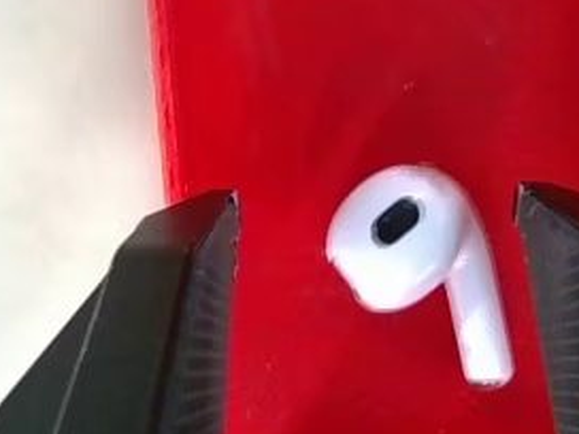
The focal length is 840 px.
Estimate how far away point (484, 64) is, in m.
0.118
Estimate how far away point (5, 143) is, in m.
0.120
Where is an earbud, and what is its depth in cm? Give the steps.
Position in the image: (407, 237)
Edge pixels: (365, 183), (509, 379)
Size in the image = √((509 - 365)² + (379 - 183)²) = 243 px
Real size ≈ 3.1 cm
Distance = focal length · real size / size in the image = 840 · 3.1 / 243 = 10.7 cm
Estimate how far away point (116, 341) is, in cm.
6.7
